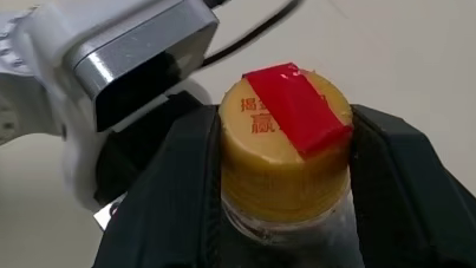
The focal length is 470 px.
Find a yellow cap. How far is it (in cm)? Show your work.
Position in the image: (279, 187)
Edge pixels: (222, 132), (335, 202)
Apparent size = sqrt((335 - 222)^2 + (202 - 132)^2) = 133 px
Real size ≈ 2.7 cm
Depth = focal length * real size / apparent size = 470 * 2.7 / 133 = 9.5 cm
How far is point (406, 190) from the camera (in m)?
0.068
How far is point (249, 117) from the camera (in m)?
0.092
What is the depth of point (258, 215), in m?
0.094
